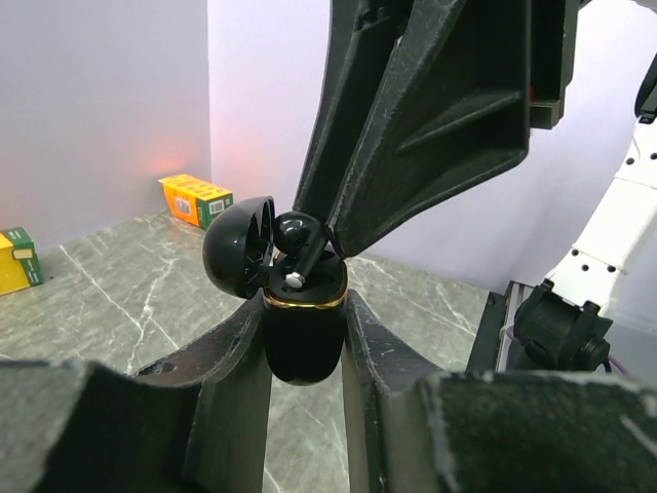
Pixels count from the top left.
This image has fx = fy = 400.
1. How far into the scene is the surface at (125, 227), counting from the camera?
80.0 centimetres.
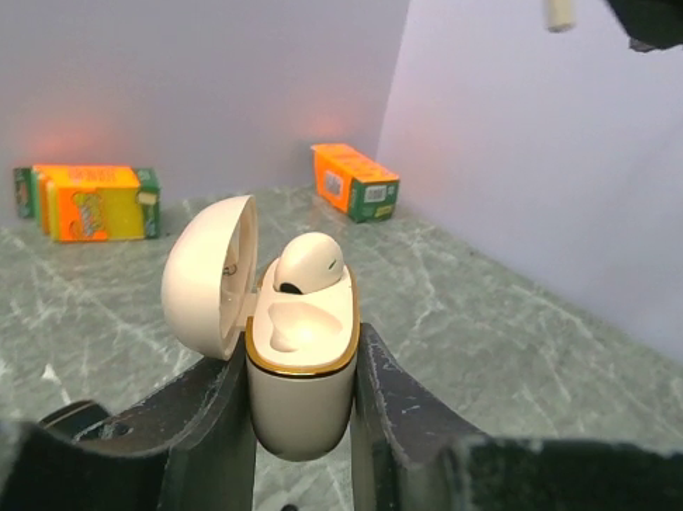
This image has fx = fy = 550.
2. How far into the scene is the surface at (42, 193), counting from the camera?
63.1 centimetres.
